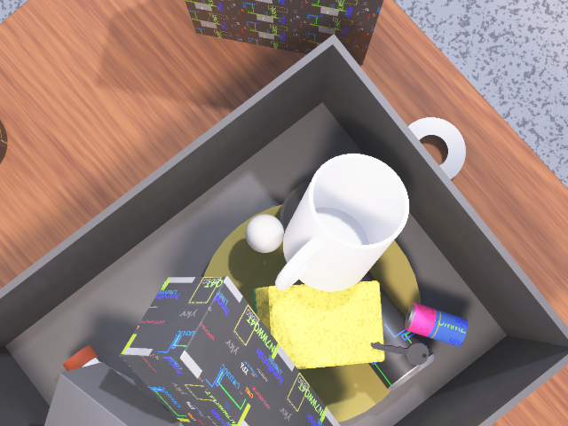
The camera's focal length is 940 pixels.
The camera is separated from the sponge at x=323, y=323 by 790 mm.
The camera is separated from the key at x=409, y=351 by 808 mm.
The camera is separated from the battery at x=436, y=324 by 827 mm.
